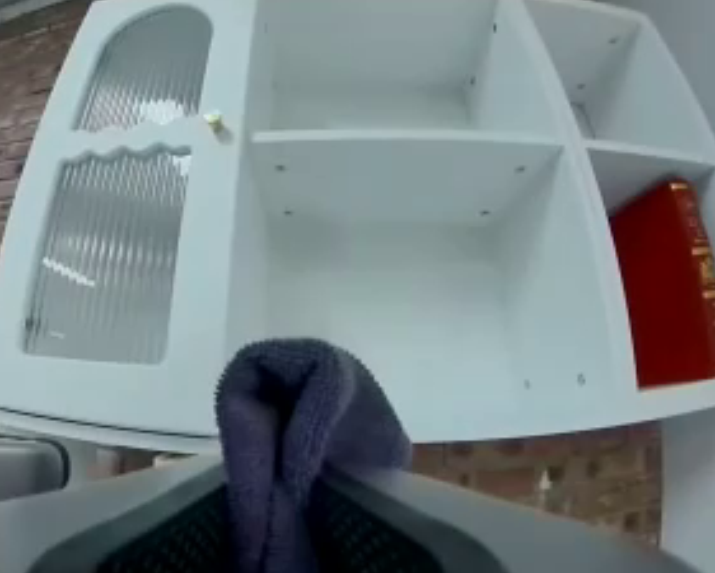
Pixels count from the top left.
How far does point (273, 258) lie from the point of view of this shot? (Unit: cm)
63.0 centimetres
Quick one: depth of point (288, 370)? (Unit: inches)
3.8 inches
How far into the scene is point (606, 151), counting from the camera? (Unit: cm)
45.1 centimetres
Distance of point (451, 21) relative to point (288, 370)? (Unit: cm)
70.7 centimetres
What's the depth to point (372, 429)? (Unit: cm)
10.7 centimetres
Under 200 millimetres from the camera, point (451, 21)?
No
